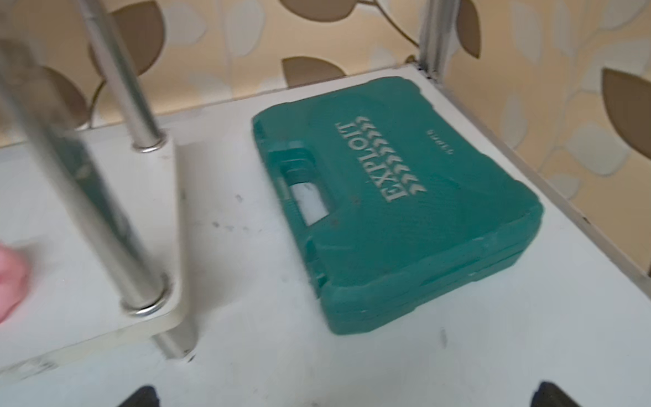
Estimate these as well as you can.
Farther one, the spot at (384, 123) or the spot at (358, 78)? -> spot at (358, 78)
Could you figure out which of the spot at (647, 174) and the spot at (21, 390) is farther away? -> spot at (647, 174)
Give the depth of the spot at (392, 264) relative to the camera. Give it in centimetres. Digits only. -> 26.1
